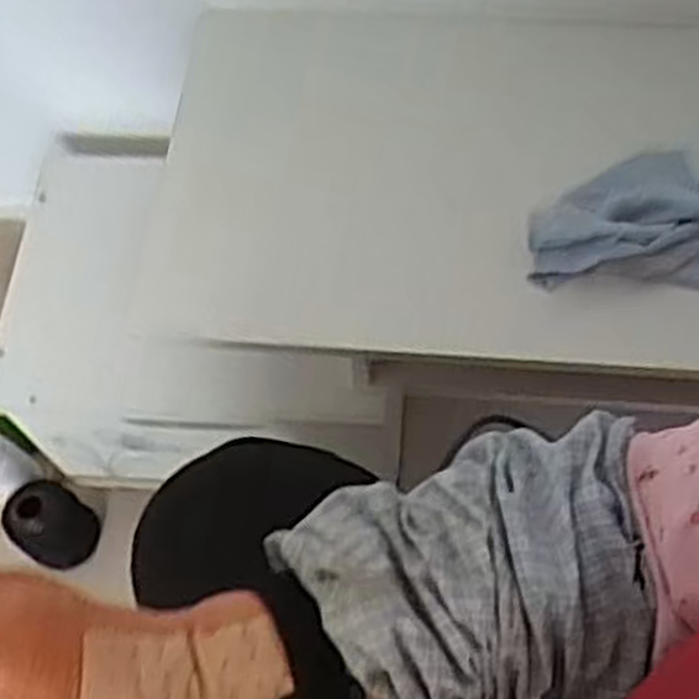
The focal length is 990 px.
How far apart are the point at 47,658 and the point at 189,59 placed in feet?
2.20

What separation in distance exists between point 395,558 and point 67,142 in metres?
0.76

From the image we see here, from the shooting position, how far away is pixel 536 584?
35.7 centimetres

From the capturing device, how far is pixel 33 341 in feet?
2.83

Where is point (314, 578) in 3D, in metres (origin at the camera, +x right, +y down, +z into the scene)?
(-0.013, 0.086, 0.368)

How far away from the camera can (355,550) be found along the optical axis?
367mm

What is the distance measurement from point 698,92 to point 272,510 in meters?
0.52

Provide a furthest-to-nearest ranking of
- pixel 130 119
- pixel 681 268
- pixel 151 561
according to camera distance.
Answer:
pixel 130 119 → pixel 681 268 → pixel 151 561

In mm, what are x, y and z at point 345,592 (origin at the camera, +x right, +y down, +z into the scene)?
(-1, 87, 350)

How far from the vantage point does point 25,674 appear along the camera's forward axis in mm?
321

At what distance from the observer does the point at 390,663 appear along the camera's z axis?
33.8cm

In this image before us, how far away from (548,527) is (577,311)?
1.038 ft

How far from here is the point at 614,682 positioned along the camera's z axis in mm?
374

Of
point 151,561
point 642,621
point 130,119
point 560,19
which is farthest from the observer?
point 130,119

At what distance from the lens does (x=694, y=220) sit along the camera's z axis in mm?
666

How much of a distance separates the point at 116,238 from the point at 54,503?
26.6 centimetres

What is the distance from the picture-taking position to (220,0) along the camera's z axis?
0.78m

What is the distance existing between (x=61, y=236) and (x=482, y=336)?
1.389 ft

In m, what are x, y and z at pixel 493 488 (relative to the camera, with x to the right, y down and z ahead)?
(0.057, 0.055, 0.383)

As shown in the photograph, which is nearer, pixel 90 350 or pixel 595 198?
pixel 595 198

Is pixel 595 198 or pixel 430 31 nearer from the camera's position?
pixel 595 198

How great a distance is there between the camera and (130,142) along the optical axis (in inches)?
39.22

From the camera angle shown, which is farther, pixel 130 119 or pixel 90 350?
pixel 130 119
